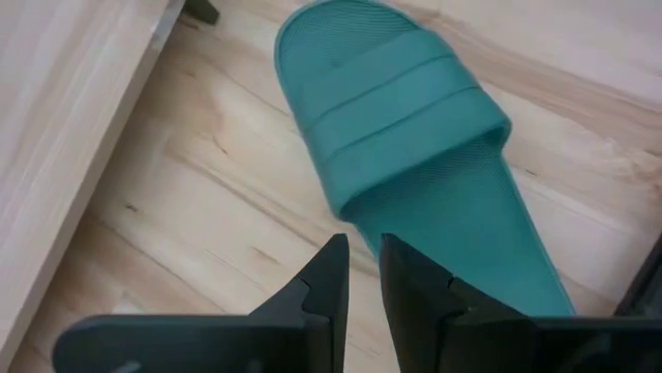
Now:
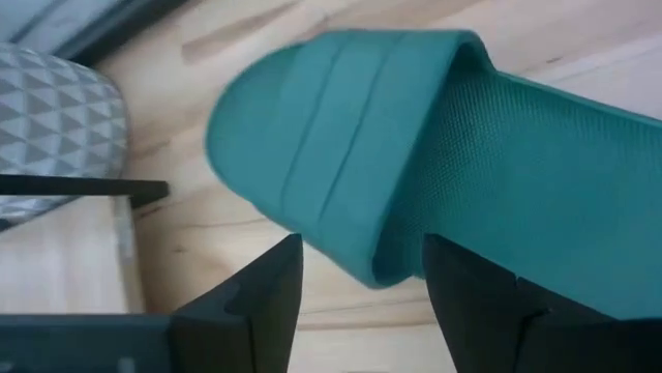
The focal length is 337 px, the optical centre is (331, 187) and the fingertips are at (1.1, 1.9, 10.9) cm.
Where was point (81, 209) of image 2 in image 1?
out of view
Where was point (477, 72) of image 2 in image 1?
[491, 146]
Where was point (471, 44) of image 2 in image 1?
[504, 129]
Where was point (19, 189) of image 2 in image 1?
out of view
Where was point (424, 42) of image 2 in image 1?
[482, 106]
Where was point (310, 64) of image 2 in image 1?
[409, 50]
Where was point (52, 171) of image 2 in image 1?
out of view
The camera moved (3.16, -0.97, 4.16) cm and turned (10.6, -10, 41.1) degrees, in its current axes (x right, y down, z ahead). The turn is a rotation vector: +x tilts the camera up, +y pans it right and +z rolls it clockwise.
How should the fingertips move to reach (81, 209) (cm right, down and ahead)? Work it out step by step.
Same point in image 1: out of view, so can't triangulate
Estimated depth: about 23.2 cm
Right of the camera: about -17.5 cm
Down from the camera: about 1.5 cm
From the fingertips = (right, down, depth) - fingertips = (-17.5, 1.5, 23.2) - (1.1, 1.9, 10.9) = (-18.6, -0.4, 12.3) cm
Would the fingertips close on that exact spot? no
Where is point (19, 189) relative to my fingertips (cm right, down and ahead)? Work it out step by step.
Same point in image 1: out of view, so can't triangulate
Estimated depth: about 17.5 cm
Right of the camera: about -16.4 cm
Down from the camera: about 0.1 cm
From the fingertips = (right, down, depth) - fingertips = (-16.4, 0.1, 17.5) - (1.1, 1.9, 10.9) = (-17.5, -1.8, 6.6) cm
Would the fingertips close on that exact spot? no
